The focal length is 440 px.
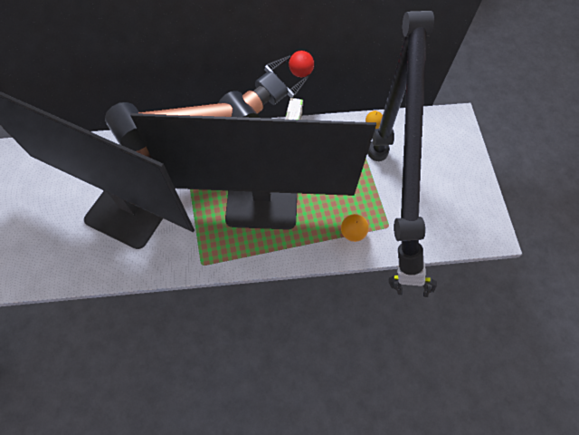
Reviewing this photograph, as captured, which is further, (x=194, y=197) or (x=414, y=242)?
(x=194, y=197)

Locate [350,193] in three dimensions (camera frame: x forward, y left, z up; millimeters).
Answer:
(1290, -179, 70)

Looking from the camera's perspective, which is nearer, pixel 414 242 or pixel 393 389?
pixel 414 242

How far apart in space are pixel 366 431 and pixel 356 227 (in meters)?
1.046

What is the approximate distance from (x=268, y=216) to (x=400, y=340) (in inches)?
40.41

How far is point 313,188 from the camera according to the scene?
4.179 ft

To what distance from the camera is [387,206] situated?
1390 mm

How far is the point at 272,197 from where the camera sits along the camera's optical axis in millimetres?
1386

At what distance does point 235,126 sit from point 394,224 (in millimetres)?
432

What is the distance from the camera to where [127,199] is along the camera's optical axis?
120.2 centimetres

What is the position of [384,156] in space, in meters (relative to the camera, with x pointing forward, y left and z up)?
(1.433, -0.312, 0.199)

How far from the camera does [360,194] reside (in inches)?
55.32

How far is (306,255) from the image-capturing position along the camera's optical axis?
1319 mm

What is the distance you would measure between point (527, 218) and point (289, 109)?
158.8cm

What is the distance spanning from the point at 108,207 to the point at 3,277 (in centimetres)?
35.2

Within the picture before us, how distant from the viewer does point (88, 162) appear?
1.072 m

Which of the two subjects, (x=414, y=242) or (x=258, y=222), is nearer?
(x=414, y=242)

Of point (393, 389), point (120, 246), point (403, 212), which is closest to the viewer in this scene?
point (403, 212)

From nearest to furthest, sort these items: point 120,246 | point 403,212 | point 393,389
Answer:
point 403,212 < point 120,246 < point 393,389

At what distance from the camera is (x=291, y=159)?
1136 millimetres

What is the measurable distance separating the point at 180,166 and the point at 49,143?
0.318m

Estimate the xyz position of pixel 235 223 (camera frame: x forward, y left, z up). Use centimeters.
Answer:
(134.7, 16.5, -1.8)

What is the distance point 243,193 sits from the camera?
4.563 ft
